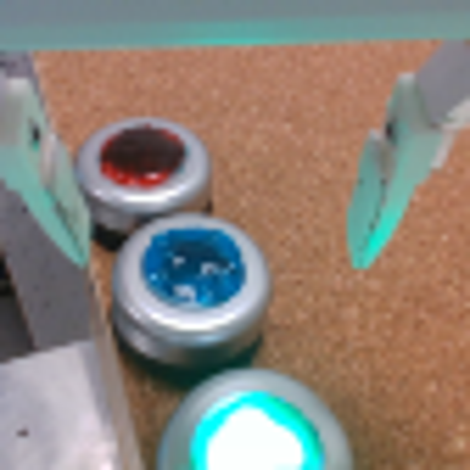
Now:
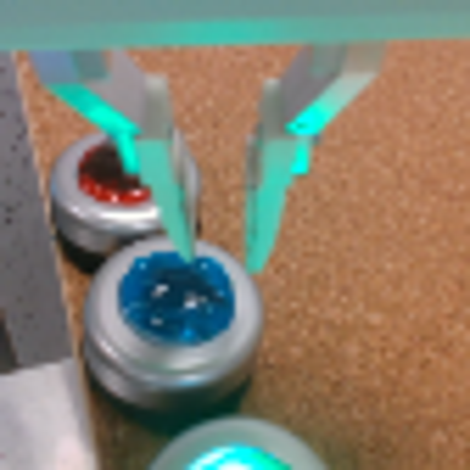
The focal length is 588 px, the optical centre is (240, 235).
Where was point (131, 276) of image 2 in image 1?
[152, 250]
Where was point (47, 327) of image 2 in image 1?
[66, 313]
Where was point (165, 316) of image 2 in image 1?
[183, 283]
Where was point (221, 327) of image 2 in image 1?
[233, 292]
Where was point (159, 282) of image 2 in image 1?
[177, 254]
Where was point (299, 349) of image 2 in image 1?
[304, 313]
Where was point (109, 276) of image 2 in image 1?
[131, 252]
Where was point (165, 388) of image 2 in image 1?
[185, 346]
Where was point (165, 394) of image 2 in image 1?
[186, 351]
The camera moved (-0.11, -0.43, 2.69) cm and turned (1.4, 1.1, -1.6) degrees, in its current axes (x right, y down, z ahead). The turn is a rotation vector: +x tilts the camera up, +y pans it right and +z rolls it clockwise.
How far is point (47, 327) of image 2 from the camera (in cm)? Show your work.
Same point in image 1: (66, 313)
Lens distortion: small
Without the rotation = (66, 313) rotated by (-1.4, -1.1, 1.6) degrees = (51, 323)
Shift in x = 51 - 47 = 4 px, too small to triangulate
Depth ≈ 129.1 cm
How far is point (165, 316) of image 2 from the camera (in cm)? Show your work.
Same point in image 1: (183, 283)
Lens distortion: small
Without the rotation = (183, 283) rotated by (-1.4, -1.1, 1.6) degrees = (170, 296)
Shift in y = 296 - 316 = -20 px
Pixels from centre = 296 - 235 = 61 px
Depth = (focal length · move down - pixels from centre · move ahead) / shift = (588 · (-0.43) - 61 · 2.69) / (-20) = (-252.84 - 164.09) / (-20) = -416.93 / (-20) = 20.8 cm
